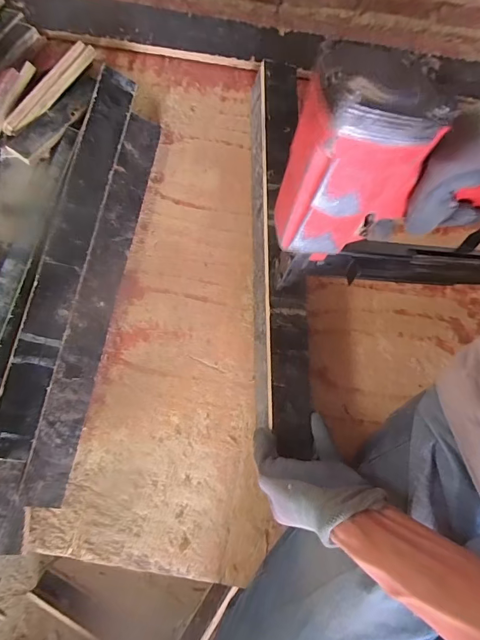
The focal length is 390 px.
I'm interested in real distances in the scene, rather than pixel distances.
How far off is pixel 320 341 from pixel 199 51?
1.526 ft

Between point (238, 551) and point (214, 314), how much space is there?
279 millimetres

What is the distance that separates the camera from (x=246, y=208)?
53.3cm

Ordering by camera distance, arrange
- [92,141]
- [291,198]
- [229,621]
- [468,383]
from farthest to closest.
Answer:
[92,141], [229,621], [468,383], [291,198]

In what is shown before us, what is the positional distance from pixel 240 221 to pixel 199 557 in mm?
417

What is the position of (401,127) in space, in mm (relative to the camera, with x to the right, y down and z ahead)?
(96, -115, 232)

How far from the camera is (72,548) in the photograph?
1.455ft

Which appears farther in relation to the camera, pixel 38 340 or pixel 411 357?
pixel 411 357

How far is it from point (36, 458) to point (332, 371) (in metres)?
0.360

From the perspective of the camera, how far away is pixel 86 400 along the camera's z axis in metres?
0.466

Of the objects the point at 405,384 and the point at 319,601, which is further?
the point at 405,384

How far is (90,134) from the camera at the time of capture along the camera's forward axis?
0.496 metres

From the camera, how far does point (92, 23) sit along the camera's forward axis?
58.8 cm

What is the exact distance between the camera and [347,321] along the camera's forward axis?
0.510m

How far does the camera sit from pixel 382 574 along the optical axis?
284 mm

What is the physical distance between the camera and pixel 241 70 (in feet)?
1.929

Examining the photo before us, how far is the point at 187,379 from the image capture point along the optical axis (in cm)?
48.6

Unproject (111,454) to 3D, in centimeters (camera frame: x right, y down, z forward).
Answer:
(-15.2, 15.9, 46.2)

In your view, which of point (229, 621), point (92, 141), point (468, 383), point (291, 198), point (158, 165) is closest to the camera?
point (291, 198)

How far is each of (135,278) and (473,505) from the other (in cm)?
43.3

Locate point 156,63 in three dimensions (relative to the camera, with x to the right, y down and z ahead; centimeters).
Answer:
(-12.6, -38.7, 58.6)

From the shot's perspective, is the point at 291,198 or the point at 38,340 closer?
the point at 291,198

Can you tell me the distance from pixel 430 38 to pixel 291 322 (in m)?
0.571
